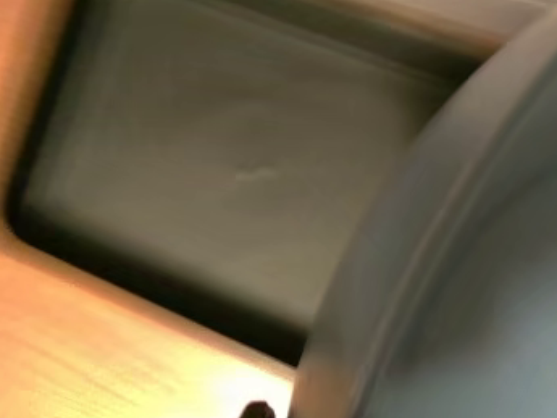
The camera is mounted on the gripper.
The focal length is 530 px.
- Find the depth of the black tray near <223, 162>. Report lengths in cm. Roughly is fine. Write numbers in words.
- thirty-two centimetres
- I want to know how far the black tray near <223, 162> is from the spot at pixel <428, 113>. Report lengths in cm. Roughly is fine. Write numbers in words.
- twelve centimetres
- So how far away from us is the spot at pixel <428, 113> in this picture in cm? Roughly is fine. Write numbers in words.
- twenty-nine centimetres
- Am I right that the spot at pixel <375, 176> is closer to the camera than the spot at pixel <16, 68>, or not? Write 1 for yes and 0 for no.
- 1
- What depth would a depth sensor at the camera report for the spot at pixel <502, 392> in cm? Roughly is fine. Write numbers in words.
- twelve centimetres
